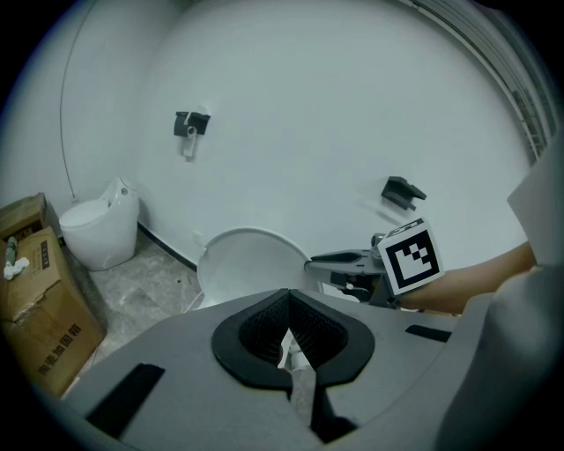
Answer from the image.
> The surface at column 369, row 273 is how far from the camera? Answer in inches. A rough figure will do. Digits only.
6
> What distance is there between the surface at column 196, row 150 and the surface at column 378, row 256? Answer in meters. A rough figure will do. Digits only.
0.93
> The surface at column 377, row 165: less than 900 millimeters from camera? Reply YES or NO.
YES
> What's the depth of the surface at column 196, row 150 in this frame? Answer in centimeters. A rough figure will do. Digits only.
63
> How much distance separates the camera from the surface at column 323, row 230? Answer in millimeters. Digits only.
633
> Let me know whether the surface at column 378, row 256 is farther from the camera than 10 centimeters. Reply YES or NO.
YES
